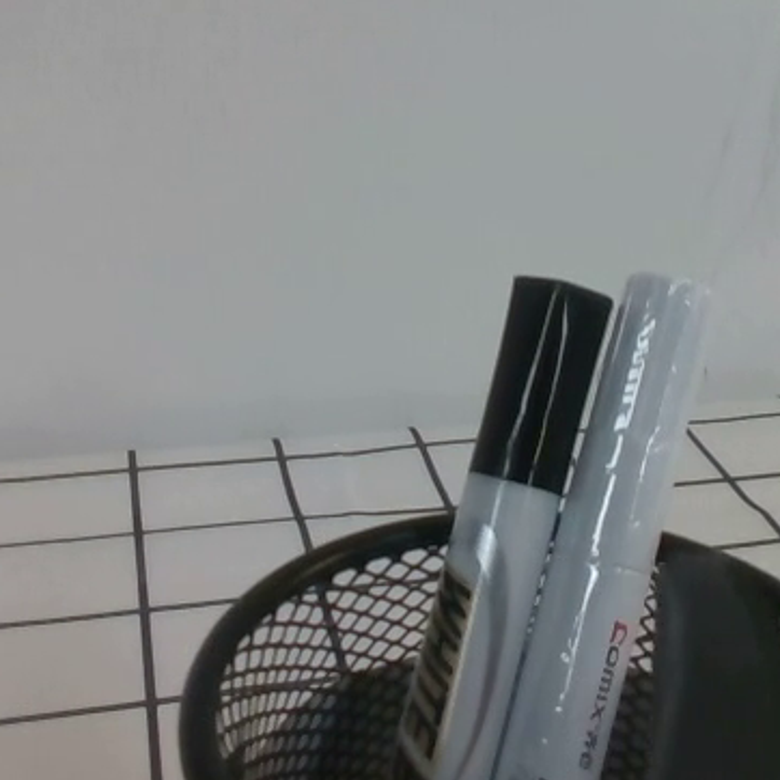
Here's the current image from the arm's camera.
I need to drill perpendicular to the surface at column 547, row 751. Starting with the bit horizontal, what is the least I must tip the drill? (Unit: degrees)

about 33 degrees

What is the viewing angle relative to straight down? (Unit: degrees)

about 65 degrees

